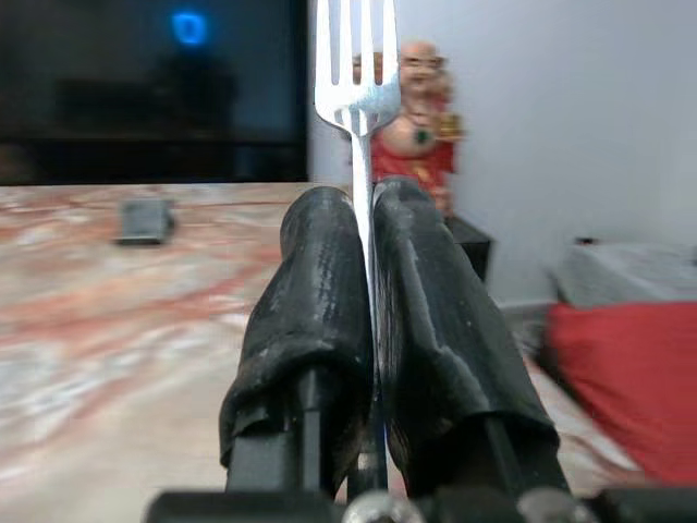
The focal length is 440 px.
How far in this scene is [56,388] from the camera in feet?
1.039

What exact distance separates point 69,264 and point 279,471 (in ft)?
1.776

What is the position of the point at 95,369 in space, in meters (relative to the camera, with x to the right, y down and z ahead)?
(-0.193, 0.085, 0.338)

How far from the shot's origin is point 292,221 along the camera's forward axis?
87 mm

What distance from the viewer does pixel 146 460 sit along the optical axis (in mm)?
263

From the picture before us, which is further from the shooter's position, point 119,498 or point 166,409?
point 166,409

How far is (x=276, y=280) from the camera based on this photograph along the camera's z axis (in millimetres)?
72

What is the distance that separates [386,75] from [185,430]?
0.259 m

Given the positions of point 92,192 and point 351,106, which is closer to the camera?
point 351,106

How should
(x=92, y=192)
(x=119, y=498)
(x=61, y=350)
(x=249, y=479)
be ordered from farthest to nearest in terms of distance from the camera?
1. (x=92, y=192)
2. (x=61, y=350)
3. (x=119, y=498)
4. (x=249, y=479)

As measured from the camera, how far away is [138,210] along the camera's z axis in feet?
1.889

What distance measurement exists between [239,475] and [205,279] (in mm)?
444

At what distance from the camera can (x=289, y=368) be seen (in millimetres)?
68

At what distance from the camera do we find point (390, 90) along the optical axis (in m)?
0.116

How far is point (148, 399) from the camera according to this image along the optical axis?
1.019 ft

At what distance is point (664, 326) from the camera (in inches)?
28.83

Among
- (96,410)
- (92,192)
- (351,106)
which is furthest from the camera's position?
(92,192)

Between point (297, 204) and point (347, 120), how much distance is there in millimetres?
32

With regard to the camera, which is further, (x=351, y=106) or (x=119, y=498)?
(x=119, y=498)

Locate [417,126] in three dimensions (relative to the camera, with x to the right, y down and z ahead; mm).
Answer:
(183, -343, 1146)

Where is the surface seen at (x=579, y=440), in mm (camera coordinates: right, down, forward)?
(162, 126, 305)

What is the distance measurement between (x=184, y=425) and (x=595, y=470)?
0.267 metres

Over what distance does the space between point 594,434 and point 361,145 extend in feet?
1.003
